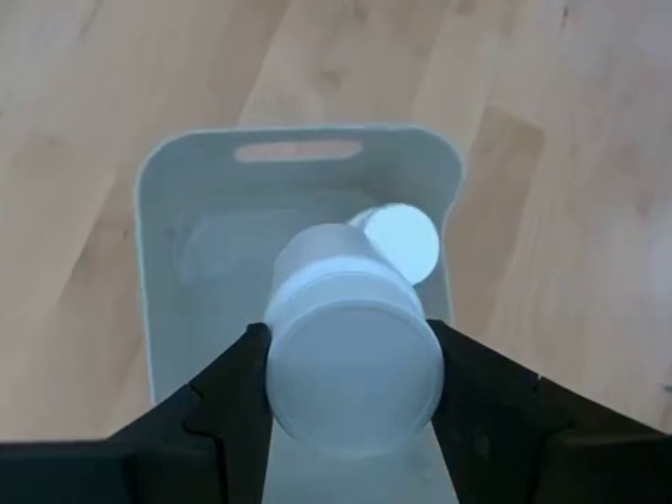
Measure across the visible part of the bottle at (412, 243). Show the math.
True size ≈ 3.5 cm
Edges: (378, 208), (435, 266)
Size in pixels = √((435 - 378)² + (266 - 208)²) = 81 px
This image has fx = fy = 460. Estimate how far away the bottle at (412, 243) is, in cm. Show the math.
Distance = focal length × true size / size in pixels = 460 × 3.5 / 81 = 19.9 cm
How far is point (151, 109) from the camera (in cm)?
24.5
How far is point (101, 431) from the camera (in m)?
0.226
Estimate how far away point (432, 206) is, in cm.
22.0
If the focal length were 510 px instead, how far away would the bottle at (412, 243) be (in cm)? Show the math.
Distance = focal length × true size / size in pixels = 510 × 3.5 / 81 = 22.0 cm
